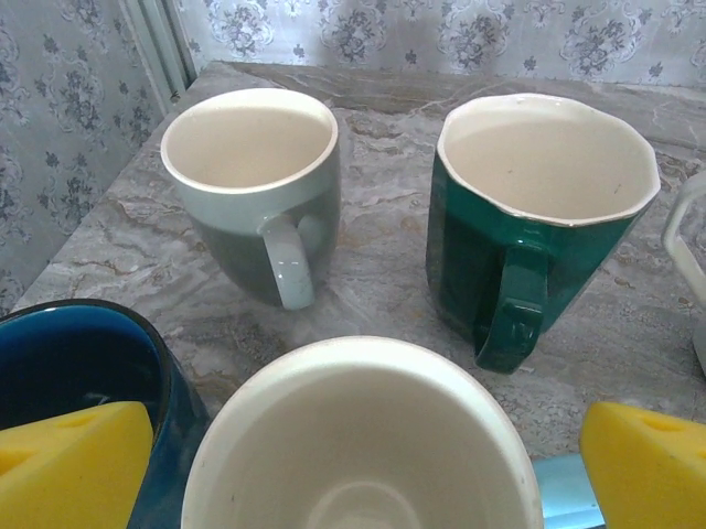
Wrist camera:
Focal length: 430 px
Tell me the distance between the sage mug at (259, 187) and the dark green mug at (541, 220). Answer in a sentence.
The dark green mug at (541, 220) lies at a distance from the sage mug at (259, 187) of about 10.7 centimetres.

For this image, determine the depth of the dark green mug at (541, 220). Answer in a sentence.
From where the picture was taken, the dark green mug at (541, 220) is about 14.4 centimetres away.

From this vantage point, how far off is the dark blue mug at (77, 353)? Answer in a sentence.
In this image, the depth of the dark blue mug at (77, 353) is roughly 17.4 centimetres.

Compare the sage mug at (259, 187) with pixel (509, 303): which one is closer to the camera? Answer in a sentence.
Of the sage mug at (259, 187) and pixel (509, 303), nearest the camera position is pixel (509, 303).

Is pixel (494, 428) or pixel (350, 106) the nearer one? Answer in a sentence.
Between pixel (494, 428) and pixel (350, 106), the one closer to the camera is pixel (494, 428).

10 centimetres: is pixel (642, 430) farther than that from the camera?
No

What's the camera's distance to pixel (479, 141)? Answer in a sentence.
Relative to the camera, pixel (479, 141) sits at a depth of 19.1 centimetres.

